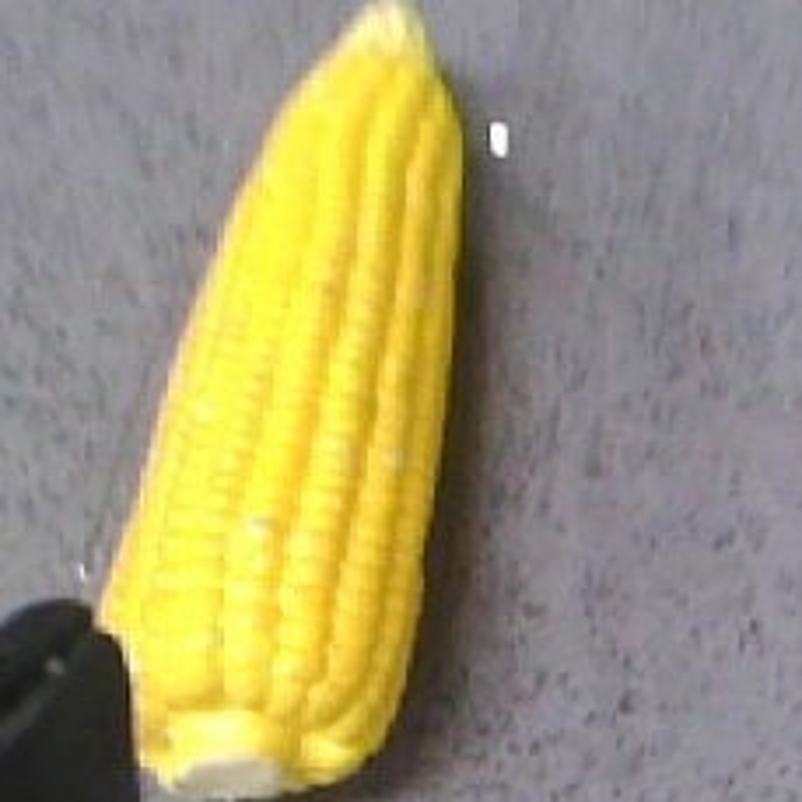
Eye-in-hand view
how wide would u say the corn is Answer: Approximately 0.046m
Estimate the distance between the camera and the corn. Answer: Approximately 0.263m
